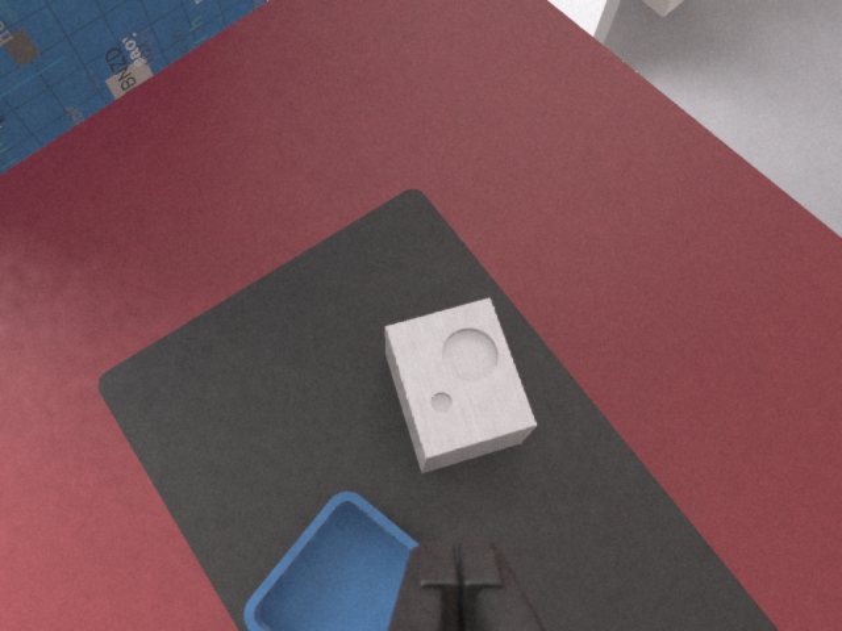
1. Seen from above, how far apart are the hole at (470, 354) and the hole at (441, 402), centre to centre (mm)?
31 mm
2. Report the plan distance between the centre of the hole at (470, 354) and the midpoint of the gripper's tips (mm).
122 mm
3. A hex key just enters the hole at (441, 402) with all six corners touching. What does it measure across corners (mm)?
11 mm
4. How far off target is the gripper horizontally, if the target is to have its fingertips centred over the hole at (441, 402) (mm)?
92 mm
